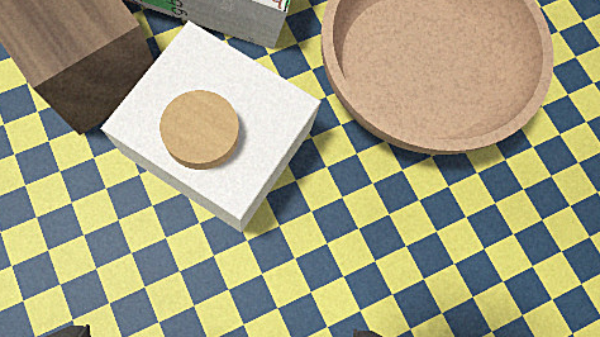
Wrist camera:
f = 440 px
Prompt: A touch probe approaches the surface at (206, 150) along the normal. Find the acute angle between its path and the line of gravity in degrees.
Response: 0°

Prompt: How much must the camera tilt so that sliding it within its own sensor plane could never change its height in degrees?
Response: 19°

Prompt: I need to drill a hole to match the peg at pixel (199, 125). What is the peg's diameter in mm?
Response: 29 mm

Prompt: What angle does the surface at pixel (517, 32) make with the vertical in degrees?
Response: 23°

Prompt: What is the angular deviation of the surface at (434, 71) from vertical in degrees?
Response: 90°

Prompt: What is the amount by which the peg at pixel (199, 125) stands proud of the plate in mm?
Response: 8 mm

